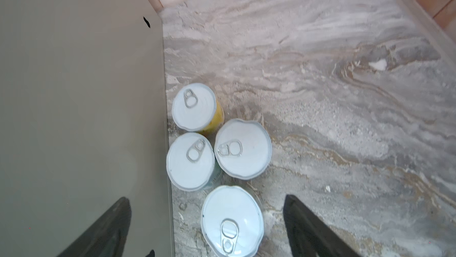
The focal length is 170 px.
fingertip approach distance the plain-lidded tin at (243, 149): 11.8 centimeters
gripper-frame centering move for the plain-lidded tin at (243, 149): right by 5.3 centimeters, down by 6.0 centimeters
